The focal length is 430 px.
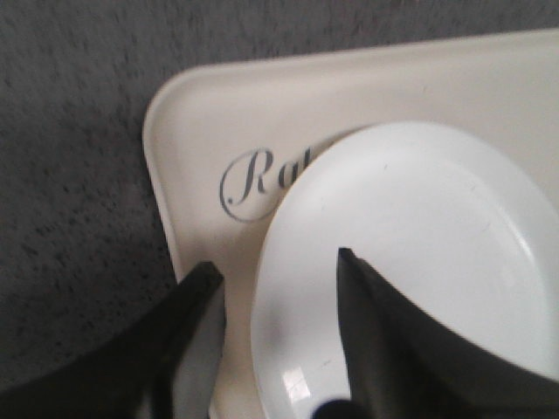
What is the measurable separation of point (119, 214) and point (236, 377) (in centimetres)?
8.5

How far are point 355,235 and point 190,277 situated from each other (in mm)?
120

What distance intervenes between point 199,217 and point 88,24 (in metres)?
0.102

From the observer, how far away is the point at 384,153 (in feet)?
0.718

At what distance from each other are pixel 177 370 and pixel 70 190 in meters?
0.126

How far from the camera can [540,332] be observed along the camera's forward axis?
232 mm

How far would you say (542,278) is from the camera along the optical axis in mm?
237

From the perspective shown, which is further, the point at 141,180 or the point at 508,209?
the point at 508,209

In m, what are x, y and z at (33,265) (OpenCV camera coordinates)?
(-0.095, 0.029, 0.166)

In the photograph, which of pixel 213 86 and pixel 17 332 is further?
pixel 213 86

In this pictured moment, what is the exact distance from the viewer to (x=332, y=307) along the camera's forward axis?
0.663 feet

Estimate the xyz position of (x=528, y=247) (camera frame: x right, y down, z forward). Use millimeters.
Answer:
(138, 32, 240)

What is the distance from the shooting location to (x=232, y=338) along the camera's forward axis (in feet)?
0.602

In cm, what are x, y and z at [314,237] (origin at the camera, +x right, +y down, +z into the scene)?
(1.7, 2.3, 20.7)

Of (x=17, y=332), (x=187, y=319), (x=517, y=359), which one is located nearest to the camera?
(x=187, y=319)

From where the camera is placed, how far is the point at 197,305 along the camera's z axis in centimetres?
9.5

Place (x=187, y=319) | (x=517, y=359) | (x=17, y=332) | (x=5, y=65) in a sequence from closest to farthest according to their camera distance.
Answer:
(x=187, y=319)
(x=17, y=332)
(x=5, y=65)
(x=517, y=359)

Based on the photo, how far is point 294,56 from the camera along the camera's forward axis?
0.750ft

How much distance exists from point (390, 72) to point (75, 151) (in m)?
0.167

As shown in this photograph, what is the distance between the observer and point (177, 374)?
0.077m

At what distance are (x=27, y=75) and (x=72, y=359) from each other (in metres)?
0.118

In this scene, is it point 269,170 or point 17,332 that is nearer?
point 17,332

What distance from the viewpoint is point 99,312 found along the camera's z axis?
0.170 meters
